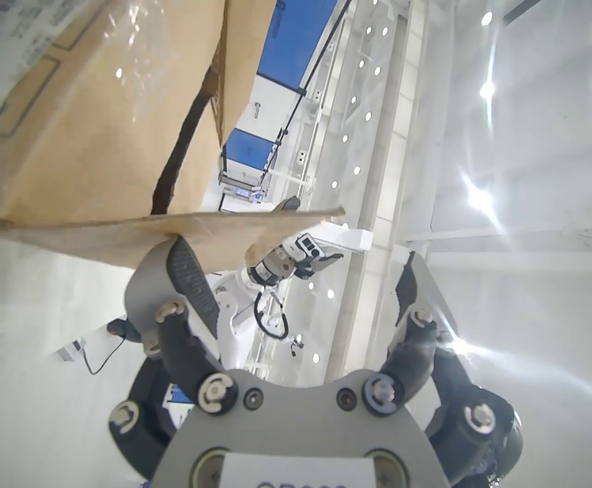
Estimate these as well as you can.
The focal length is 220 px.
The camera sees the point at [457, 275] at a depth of 4.38 m.
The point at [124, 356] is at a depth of 2.27 m.
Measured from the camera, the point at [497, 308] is 3.68 m away.
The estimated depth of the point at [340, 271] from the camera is 6.19 m.
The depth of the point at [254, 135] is 3.80 m.
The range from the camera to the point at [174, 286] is 0.09 m.
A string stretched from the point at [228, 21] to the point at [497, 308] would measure 5.10 m.
